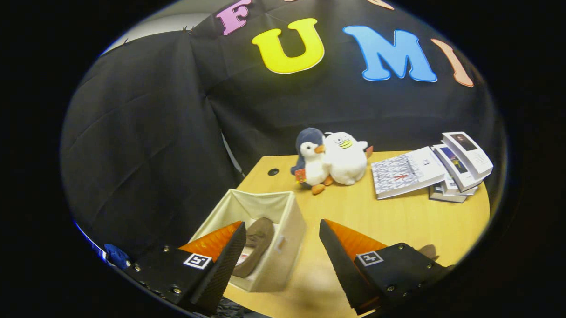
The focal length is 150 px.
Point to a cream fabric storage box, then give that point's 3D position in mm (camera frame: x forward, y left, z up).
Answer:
[284,222], at (263, -4, -137)

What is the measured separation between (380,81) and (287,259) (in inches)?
28.02

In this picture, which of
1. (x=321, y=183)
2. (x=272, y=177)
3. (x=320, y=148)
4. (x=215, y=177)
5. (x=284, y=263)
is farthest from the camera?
(x=215, y=177)

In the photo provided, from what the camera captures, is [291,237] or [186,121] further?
[186,121]

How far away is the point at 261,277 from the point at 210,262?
180mm

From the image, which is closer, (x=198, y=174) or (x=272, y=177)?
(x=272, y=177)

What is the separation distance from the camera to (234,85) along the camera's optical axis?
2.358ft

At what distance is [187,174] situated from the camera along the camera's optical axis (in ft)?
2.565

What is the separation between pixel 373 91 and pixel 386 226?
1.768 feet

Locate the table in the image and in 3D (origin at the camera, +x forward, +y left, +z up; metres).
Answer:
(390, 218), at (0.320, -0.304, -0.189)

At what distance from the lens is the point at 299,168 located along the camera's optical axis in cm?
49.9

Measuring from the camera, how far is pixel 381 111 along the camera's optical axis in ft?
1.623

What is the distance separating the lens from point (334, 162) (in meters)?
0.477

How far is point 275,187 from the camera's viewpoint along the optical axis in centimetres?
63.6

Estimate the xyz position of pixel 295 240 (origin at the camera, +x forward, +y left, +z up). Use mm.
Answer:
(319, -31, -223)

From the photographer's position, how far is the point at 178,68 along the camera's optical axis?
59.4cm

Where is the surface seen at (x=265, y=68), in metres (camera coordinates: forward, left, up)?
(0.598, 0.080, 0.488)

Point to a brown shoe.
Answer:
(257, 246)

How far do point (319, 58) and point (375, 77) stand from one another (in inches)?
9.25

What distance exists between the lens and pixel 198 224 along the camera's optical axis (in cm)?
81.9
